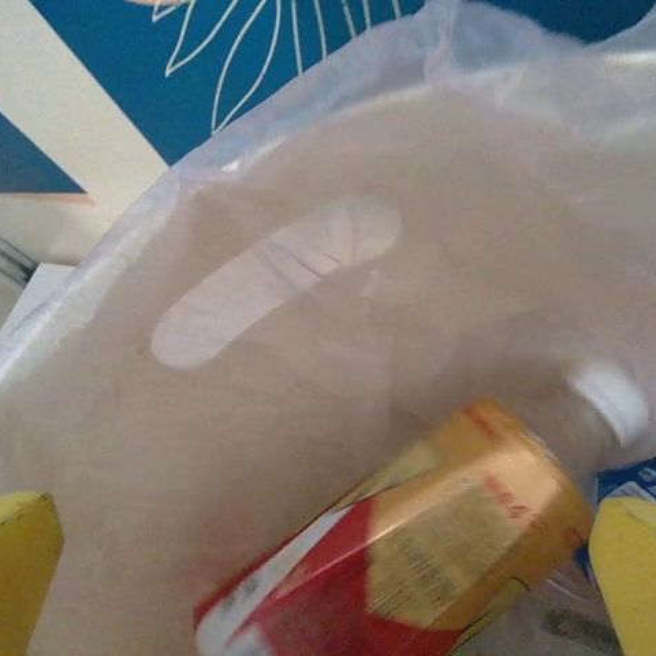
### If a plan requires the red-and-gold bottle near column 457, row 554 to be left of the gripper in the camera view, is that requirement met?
no

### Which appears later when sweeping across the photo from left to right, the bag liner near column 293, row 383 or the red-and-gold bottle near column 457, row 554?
the red-and-gold bottle

